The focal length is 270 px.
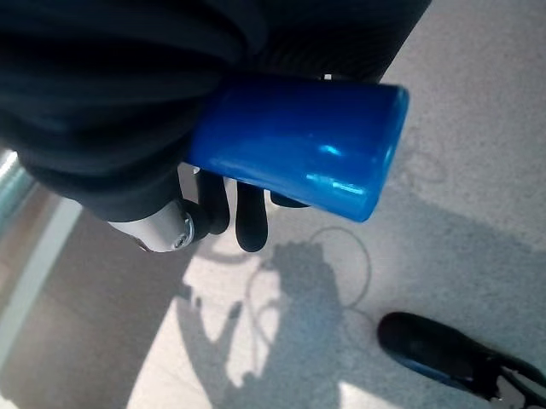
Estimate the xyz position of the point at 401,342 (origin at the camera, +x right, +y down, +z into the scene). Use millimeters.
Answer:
(191, 170, 366)

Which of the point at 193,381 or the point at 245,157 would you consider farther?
the point at 193,381

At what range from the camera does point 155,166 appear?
2.66 inches

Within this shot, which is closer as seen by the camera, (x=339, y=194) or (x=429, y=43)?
(x=339, y=194)

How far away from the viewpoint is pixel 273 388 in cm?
39.6

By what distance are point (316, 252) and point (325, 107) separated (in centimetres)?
37.0

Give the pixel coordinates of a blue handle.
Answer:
[299, 145]

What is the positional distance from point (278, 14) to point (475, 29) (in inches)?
22.85

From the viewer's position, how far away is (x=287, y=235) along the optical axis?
432 mm

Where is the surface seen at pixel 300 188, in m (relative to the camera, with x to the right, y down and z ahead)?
(0.011, -0.008, 0.076)

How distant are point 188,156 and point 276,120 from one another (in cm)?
3.3

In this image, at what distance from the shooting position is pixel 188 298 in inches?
17.13

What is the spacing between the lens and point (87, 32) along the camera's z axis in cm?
3.8

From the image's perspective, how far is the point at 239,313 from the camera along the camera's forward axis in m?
0.42

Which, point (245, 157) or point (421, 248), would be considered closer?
point (245, 157)

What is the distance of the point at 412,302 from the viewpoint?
0.39 m

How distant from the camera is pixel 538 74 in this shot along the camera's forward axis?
409mm

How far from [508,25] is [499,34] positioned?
0.03m
